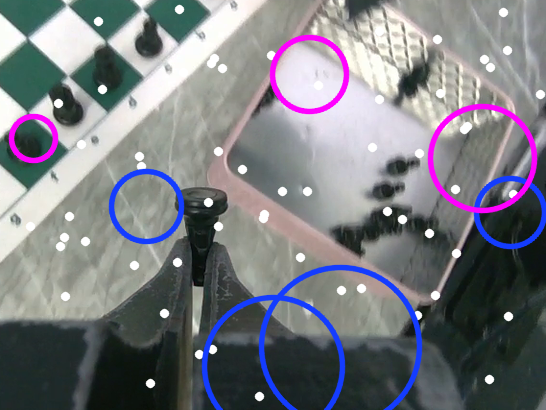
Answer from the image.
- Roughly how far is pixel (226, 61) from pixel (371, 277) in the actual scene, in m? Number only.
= 0.189
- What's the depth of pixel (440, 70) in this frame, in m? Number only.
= 0.341
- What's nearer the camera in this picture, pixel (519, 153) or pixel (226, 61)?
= pixel (226, 61)
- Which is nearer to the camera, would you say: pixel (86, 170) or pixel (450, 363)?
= pixel (86, 170)
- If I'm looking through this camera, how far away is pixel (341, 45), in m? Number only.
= 0.342
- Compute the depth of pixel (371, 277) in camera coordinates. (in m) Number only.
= 0.290
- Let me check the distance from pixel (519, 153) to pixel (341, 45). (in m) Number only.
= 0.191
